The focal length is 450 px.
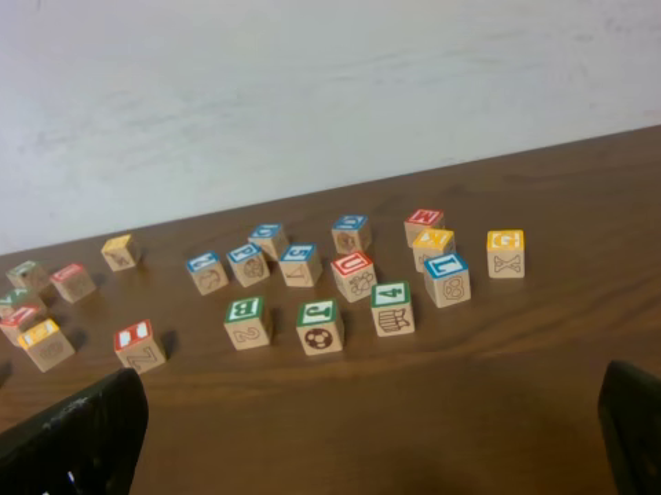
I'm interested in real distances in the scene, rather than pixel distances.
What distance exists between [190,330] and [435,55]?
1.392 feet

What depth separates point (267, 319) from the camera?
38.6 centimetres

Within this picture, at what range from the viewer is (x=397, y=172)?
2.027 ft

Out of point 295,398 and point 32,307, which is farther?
point 32,307

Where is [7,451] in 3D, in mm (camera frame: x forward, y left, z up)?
(66, 45, -29)

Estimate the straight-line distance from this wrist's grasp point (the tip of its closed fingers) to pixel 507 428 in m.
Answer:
0.206

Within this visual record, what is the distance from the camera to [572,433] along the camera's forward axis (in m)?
0.246

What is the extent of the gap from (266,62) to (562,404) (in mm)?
485

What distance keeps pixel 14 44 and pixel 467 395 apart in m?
0.632

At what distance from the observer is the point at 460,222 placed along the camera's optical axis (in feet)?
1.550

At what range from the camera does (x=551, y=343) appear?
0.996ft

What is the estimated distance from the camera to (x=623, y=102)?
1.847ft

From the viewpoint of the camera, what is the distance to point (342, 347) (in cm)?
35.1

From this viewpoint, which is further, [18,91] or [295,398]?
[18,91]

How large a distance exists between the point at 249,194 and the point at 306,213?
107 millimetres

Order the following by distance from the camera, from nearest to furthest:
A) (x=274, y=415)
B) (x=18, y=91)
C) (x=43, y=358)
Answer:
(x=274, y=415)
(x=43, y=358)
(x=18, y=91)

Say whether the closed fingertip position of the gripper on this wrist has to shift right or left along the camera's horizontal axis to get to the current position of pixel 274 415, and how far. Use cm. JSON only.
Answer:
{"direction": "left", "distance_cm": 4.5}

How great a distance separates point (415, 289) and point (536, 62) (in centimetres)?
36.1

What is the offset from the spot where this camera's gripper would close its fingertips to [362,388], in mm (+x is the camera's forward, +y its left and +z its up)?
(219, -16, -65)

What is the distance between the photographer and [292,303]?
42.1 centimetres

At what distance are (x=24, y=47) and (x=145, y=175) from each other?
193 mm

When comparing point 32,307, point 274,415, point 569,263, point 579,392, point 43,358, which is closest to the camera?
point 579,392

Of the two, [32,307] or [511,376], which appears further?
[32,307]

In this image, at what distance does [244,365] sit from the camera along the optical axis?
0.365 m

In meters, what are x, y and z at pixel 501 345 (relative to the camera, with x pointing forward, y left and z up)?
(0.314, -0.124, -0.071)

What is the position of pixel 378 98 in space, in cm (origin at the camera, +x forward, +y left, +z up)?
(56.9, -6.2, 19.2)

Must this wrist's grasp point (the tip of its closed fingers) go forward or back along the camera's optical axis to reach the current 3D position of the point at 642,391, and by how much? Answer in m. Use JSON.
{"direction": "back", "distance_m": 0.019}
